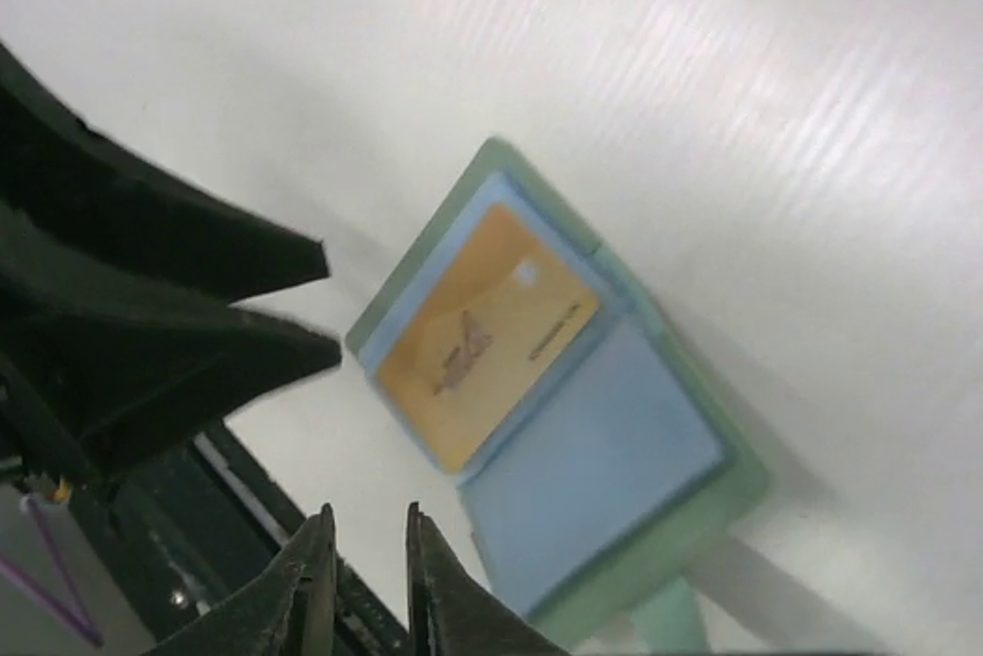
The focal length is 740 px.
### Gripper aimed at the gold card at <501, 313>, within 4 cm?
no

### How deep is the gold card at <501, 313> relative to the fingertips, in the gripper's pointing direction (centimetres)?
11.3 cm

